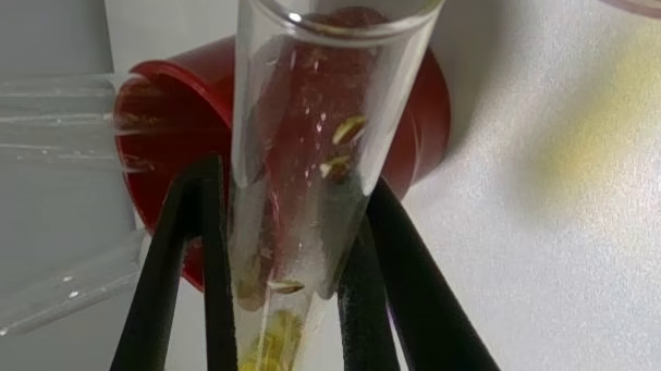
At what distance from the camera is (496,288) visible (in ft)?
0.89

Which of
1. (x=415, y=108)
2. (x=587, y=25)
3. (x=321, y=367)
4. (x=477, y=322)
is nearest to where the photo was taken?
(x=587, y=25)

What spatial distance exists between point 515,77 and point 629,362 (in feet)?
0.33

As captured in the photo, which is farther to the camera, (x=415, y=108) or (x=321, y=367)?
(x=321, y=367)

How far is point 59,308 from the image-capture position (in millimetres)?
456

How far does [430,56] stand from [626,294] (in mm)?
98

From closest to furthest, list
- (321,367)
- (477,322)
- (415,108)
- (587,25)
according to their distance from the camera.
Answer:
(587,25)
(415,108)
(477,322)
(321,367)

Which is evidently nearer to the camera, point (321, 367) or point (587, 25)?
point (587, 25)

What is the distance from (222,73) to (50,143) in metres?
0.25

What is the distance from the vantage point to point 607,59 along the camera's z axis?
8.30 inches

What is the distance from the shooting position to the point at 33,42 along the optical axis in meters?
0.37

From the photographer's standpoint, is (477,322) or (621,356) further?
(477,322)

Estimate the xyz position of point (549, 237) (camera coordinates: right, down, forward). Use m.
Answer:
(0.071, 0.018, 0.247)

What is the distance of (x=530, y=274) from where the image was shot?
259 mm

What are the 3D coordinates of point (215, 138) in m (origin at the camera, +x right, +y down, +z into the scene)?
(-0.042, -0.017, 0.252)

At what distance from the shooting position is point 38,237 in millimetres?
422

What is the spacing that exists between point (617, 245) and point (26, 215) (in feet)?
1.07

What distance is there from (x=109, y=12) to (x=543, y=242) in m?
0.27

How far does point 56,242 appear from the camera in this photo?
434 millimetres

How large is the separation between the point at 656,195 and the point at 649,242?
16 millimetres

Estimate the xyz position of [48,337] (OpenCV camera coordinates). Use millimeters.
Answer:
(-194, 105, 458)

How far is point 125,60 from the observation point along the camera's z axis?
15.64 inches

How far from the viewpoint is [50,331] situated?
458 millimetres
